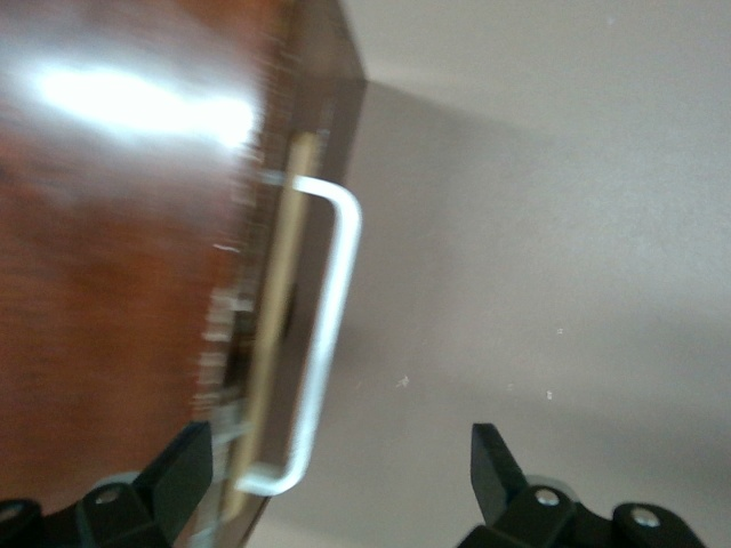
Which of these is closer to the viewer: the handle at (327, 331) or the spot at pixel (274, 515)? In the comparison between the handle at (327, 331) and the spot at pixel (274, 515), the closer to the camera is the handle at (327, 331).
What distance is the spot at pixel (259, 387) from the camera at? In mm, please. From the lens, the spot at pixel (259, 387) is about 214 millimetres away.
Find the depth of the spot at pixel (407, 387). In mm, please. The camera sees the spot at pixel (407, 387) at a depth of 376 millimetres.
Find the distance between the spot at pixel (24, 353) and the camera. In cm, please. Looking through the camera, the spot at pixel (24, 353) is about 17.5 centimetres away.
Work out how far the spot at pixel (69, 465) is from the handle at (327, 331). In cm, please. The distance separating the spot at pixel (69, 465) and the handle at (327, 331) is roughly 12.0 centimetres.
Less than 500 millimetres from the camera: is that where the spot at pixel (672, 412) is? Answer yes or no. Yes
